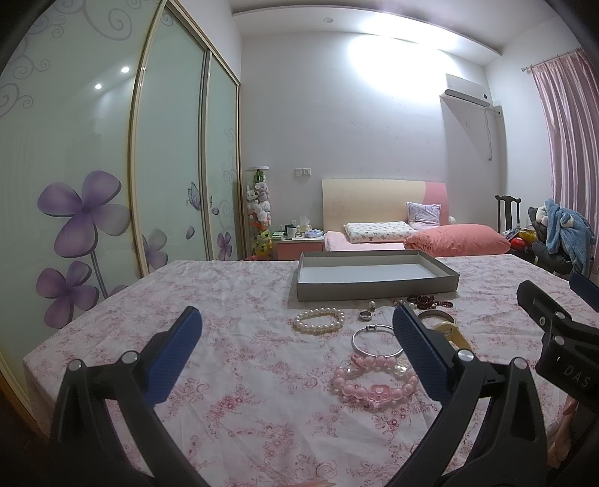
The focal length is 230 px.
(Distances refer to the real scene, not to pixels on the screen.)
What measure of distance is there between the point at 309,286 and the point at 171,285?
32.6 cm

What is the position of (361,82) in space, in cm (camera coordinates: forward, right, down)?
(211.2, 72.1, -186.3)

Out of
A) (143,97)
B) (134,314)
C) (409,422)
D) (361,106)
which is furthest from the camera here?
(361,106)

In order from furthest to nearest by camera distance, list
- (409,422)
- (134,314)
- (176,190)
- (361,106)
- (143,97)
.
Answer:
(361,106) > (176,190) > (143,97) > (134,314) > (409,422)

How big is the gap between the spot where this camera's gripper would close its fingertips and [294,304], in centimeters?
27.3

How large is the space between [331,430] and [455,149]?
121.98 inches

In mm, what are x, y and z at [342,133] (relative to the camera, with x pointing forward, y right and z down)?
(2270, 471, -1203)

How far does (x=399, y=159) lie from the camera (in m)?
2.28

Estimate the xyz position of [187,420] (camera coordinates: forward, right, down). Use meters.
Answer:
(0.149, -0.105, 0.166)

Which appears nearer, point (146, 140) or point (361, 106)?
point (146, 140)

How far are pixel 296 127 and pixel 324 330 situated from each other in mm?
2418

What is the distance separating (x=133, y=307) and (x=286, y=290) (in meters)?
0.32

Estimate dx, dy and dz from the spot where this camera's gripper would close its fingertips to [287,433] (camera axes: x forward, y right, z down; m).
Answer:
(0.017, -0.009, 0.128)

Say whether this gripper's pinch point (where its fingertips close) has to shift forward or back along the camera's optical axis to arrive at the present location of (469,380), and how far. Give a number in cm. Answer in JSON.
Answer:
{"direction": "back", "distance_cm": 8.3}

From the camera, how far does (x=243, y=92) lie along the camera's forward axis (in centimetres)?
221.2

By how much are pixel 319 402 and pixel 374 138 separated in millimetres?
2588

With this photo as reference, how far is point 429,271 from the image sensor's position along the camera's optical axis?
498mm

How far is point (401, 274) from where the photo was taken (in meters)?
0.50

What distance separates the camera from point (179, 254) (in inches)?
51.17

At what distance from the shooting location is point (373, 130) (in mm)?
2236

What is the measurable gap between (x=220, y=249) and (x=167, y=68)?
4.873 feet

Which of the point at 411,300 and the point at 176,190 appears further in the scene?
the point at 176,190

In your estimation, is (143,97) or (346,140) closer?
(143,97)

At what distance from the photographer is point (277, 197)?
96.80 inches

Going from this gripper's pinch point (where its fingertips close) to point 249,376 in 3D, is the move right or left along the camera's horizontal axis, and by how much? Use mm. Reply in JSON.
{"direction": "left", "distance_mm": 55}

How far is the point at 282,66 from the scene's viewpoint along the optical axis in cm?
212.2

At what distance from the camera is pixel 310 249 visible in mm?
2181
